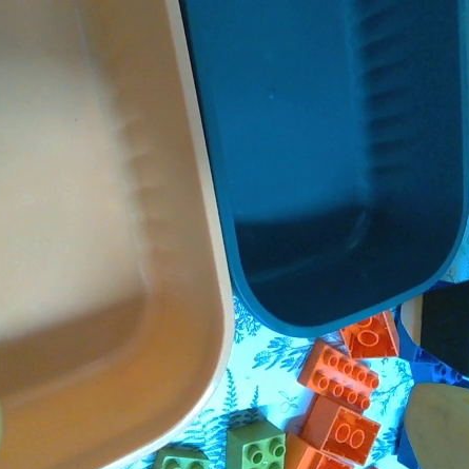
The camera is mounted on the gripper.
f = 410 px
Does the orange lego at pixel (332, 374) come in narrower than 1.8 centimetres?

no

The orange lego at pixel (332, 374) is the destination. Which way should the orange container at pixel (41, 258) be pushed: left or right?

right

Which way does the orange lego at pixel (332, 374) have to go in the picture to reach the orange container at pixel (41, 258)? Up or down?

up

